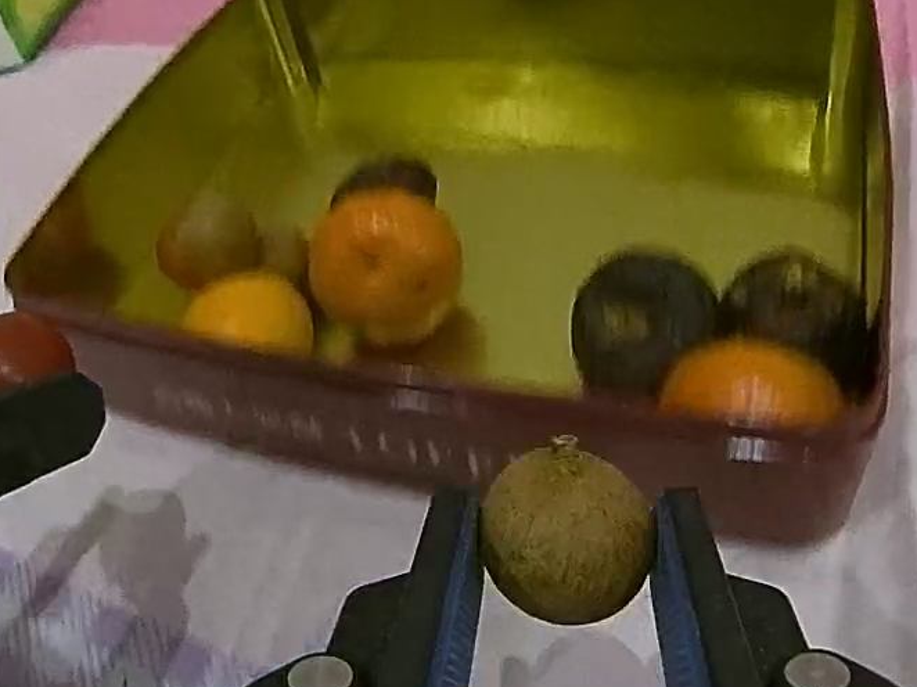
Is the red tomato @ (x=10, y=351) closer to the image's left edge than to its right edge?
Yes
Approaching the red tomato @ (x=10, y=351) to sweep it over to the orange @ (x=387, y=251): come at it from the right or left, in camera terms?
Left
